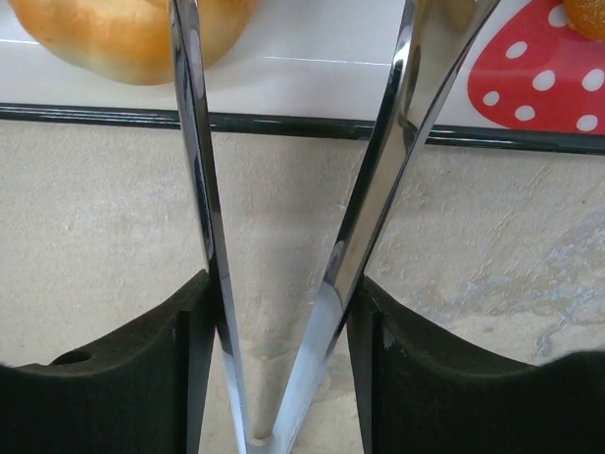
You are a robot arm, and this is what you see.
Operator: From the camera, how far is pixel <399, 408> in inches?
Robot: 3.1 inches.
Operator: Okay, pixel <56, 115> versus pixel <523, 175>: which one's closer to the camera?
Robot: Pixel <56, 115>.
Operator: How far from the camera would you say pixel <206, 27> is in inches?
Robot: 4.6 inches.
